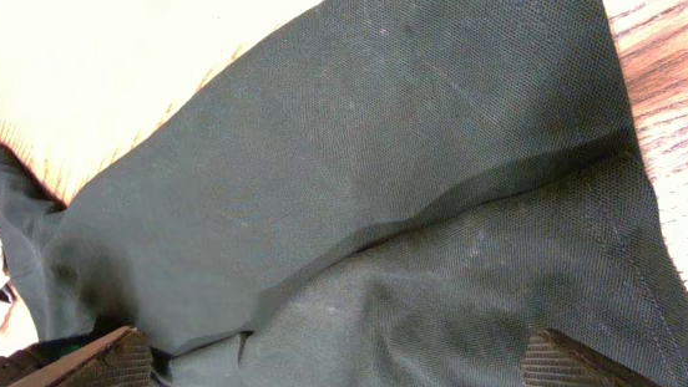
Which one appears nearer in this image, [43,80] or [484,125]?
[484,125]

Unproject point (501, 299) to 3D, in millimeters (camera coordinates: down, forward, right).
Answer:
(44, 168, 66)

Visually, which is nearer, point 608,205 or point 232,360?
point 608,205

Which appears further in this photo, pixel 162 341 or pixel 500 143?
pixel 162 341

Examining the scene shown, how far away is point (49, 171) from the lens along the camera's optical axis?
32.0cm

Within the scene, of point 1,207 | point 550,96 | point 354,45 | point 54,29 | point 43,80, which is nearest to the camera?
point 550,96

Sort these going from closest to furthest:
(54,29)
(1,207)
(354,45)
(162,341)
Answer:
(354,45)
(54,29)
(162,341)
(1,207)

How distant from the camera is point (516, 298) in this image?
16.5 cm

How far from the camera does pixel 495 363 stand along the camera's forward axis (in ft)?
0.594

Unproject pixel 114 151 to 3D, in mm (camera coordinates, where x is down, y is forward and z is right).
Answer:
(-28, 267, -154)

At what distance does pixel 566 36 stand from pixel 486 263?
0.286ft

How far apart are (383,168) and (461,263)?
0.170ft

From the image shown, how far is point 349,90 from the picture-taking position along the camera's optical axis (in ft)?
0.549

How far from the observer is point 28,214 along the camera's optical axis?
1.214 ft

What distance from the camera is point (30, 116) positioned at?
0.303m

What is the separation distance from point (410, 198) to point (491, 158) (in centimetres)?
3.7

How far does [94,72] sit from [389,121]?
0.196m

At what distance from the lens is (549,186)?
0.143 meters

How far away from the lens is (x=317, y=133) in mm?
182

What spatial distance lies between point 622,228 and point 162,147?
0.228 meters

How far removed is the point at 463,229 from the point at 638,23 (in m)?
0.087

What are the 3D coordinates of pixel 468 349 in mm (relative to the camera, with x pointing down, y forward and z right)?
(72, 185, 57)

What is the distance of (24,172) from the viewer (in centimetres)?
34.6
